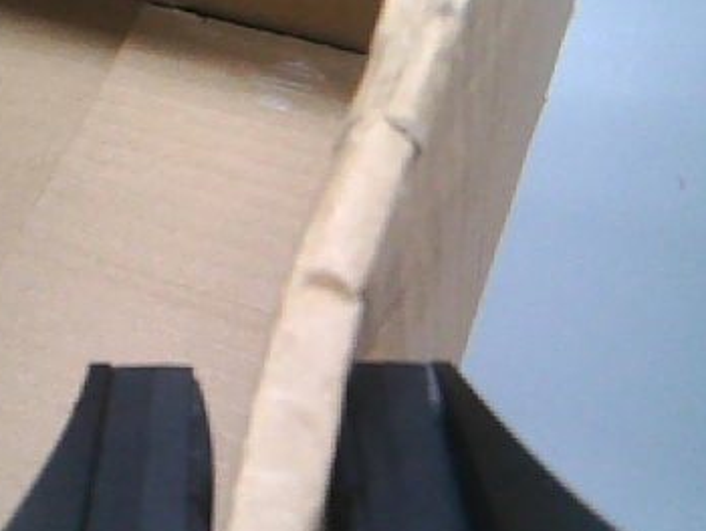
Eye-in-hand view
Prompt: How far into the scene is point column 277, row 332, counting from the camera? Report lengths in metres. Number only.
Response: 0.099

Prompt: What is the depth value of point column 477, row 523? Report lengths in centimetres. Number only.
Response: 9.1

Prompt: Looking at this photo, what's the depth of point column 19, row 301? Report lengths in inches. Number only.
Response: 12.3

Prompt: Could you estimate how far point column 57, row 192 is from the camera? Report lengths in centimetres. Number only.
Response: 32.9

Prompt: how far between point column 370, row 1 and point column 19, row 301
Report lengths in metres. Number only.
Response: 0.148

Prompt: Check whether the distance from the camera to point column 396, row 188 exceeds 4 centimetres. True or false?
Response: True.

